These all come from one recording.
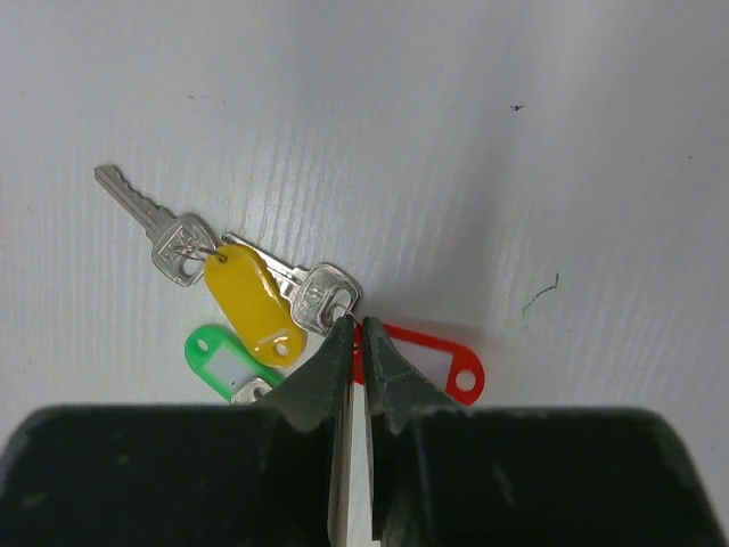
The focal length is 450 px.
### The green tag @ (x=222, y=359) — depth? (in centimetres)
Roughly 16.5cm

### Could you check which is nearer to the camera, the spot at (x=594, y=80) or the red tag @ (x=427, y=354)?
The spot at (x=594, y=80)

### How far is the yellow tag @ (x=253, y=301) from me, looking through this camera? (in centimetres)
Roughly 15.5cm

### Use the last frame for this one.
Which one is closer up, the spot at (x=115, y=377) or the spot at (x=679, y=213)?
The spot at (x=679, y=213)

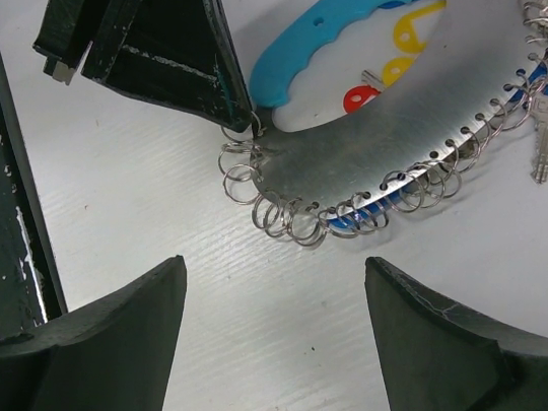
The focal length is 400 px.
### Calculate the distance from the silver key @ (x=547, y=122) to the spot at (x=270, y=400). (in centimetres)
Roughly 19.9cm

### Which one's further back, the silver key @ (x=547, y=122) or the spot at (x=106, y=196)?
The spot at (x=106, y=196)

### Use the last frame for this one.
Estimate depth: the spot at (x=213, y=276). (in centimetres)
Roughly 22.5cm

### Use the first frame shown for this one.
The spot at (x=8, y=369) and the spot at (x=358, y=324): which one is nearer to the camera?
The spot at (x=358, y=324)

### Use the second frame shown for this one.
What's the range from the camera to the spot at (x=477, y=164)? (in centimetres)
Roughly 19.9cm

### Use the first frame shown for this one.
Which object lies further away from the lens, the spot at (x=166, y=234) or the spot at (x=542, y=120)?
The spot at (x=166, y=234)

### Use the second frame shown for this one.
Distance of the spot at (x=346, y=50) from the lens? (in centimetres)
Roughly 23.1cm

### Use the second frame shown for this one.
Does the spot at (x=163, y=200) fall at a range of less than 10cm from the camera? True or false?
False

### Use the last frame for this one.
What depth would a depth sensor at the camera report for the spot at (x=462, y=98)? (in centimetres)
Roughly 20.6cm

